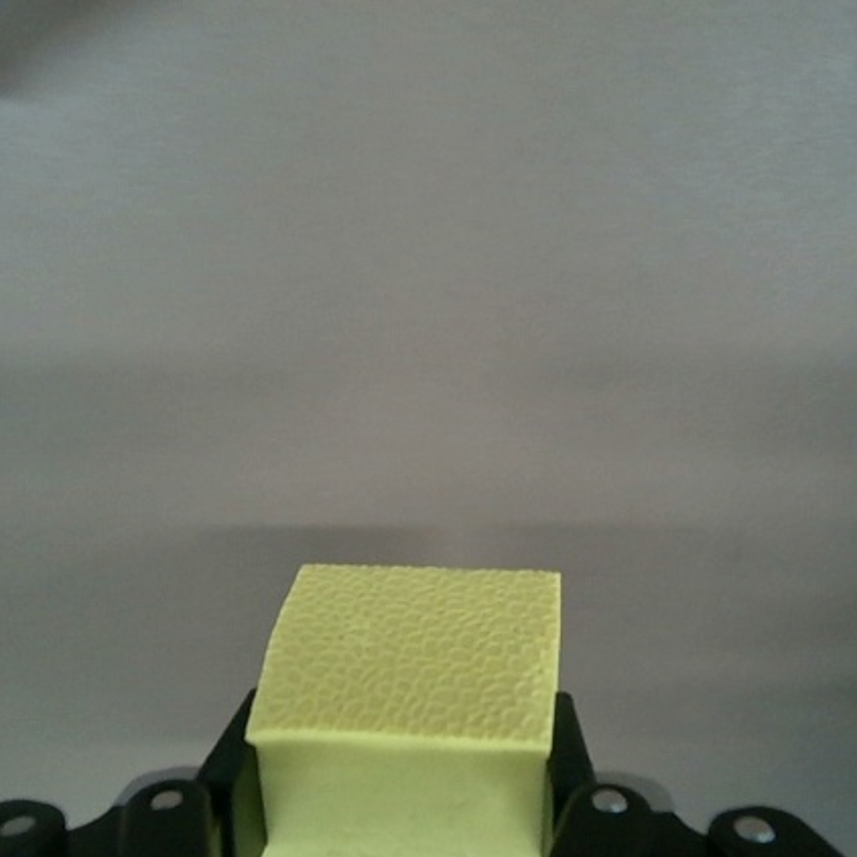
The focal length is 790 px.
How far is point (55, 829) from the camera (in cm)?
10.8
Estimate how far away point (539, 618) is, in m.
0.16
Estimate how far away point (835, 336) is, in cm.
25.1
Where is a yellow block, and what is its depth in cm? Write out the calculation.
Pixel: (405, 658)
Edges: (254, 752), (548, 756)
Apparent size = sqrt((548 - 254)^2 + (756 - 752)^2) = 294 px
True size: about 5.1 cm
Depth = focal length * true size / apparent size = 790 * 5.1 / 294 = 13.7 cm
